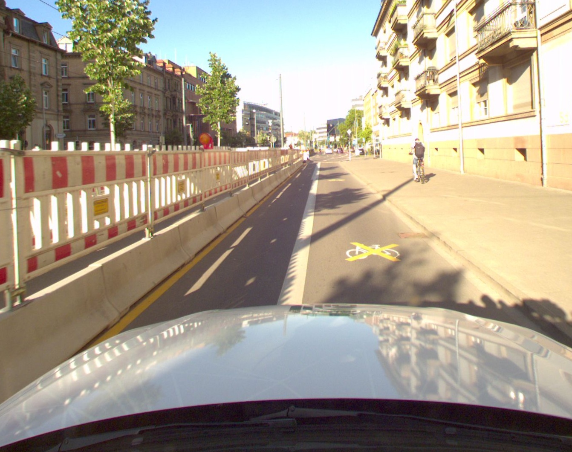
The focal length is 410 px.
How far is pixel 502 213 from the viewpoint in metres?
8.18

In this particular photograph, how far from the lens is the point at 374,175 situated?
20606 mm

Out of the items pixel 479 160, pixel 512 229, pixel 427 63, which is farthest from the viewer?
pixel 427 63

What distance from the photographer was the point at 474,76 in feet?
53.9

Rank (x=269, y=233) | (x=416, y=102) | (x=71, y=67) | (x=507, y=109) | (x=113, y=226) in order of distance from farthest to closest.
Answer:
(x=71, y=67) > (x=416, y=102) > (x=507, y=109) > (x=269, y=233) > (x=113, y=226)

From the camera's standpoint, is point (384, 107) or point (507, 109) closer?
point (507, 109)

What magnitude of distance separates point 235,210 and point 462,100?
547 inches

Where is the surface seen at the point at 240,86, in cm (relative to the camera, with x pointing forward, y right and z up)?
(1905, -215, 653)

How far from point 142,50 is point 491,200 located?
9.32 m

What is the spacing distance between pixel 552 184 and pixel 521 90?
370 centimetres

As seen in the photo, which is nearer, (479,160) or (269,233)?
(269,233)

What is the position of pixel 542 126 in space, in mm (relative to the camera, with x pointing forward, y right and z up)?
(11436, 7665, 2852)

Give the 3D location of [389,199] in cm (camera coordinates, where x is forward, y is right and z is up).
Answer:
(1145, 295, 73)

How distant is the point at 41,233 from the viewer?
130 inches

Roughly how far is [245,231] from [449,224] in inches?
150

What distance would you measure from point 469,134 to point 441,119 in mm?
4580

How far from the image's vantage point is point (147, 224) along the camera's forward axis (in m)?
5.13

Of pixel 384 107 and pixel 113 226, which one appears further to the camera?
pixel 384 107

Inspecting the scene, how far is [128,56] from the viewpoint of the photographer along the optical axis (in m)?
9.86

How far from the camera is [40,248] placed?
328 cm

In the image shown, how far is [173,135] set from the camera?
7042cm

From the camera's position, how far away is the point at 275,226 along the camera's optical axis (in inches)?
336

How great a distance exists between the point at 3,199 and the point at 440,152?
2303 cm
